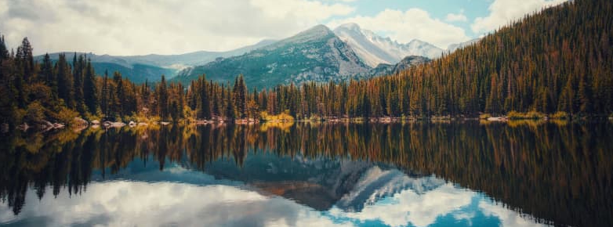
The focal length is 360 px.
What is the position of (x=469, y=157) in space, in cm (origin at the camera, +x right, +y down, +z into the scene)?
(1337, 363, 2961)

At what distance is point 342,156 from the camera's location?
36.0 m

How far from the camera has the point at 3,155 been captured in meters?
31.9

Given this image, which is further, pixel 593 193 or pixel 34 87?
pixel 34 87

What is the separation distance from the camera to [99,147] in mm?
39907

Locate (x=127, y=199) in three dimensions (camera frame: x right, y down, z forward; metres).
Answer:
(-9.21, 4.41, 18.61)

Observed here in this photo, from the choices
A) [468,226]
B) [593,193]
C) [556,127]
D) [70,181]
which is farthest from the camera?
[556,127]

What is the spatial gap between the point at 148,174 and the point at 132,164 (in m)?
4.60

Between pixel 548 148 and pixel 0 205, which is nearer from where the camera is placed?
pixel 0 205

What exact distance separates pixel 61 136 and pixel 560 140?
65317 millimetres

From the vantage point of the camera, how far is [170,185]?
22.2 meters

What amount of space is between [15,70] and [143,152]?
172ft

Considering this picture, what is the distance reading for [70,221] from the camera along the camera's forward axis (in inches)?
570

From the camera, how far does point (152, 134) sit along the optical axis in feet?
210

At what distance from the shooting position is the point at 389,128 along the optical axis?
7906cm

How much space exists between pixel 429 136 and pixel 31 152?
156 ft

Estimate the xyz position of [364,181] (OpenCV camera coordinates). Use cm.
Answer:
(376, 442, 2333)

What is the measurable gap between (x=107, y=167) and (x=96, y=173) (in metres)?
2.66

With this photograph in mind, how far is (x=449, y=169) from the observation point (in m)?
25.4

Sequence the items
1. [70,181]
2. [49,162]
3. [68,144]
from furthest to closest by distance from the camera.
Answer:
[68,144], [49,162], [70,181]

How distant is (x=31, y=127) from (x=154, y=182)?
69922mm

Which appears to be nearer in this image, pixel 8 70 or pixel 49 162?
pixel 49 162

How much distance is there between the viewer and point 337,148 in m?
42.4
